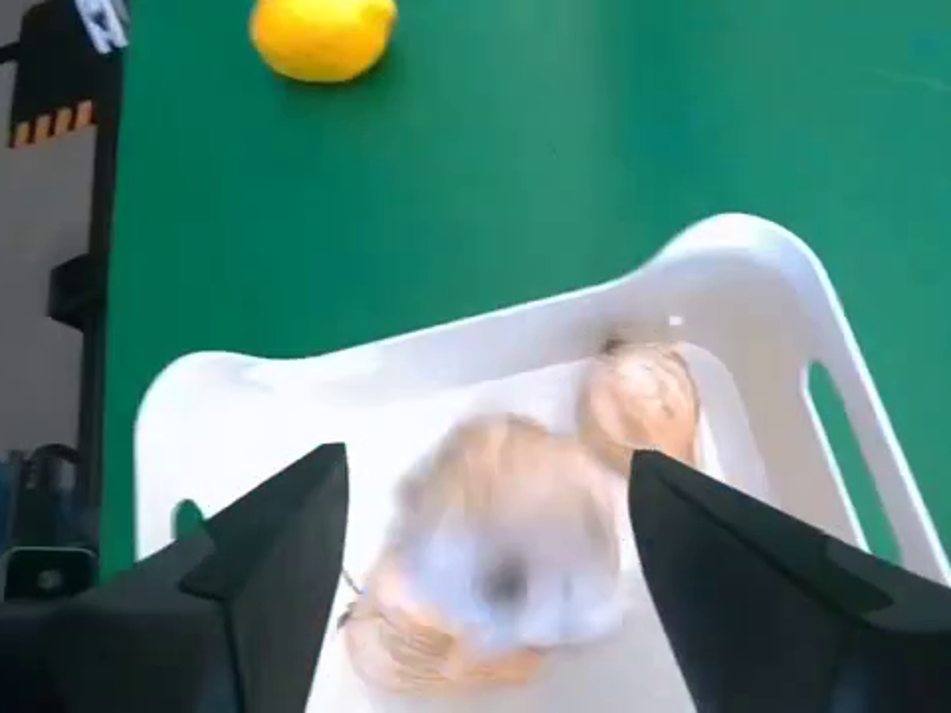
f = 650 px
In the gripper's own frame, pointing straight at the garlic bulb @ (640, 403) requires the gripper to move down.
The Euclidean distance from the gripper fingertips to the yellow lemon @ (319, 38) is 25.2cm.
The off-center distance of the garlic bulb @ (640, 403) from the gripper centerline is 5.3cm to the right.
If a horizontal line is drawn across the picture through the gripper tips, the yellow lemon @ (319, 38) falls above it.
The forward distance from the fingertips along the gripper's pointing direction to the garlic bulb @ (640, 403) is 8.6cm.
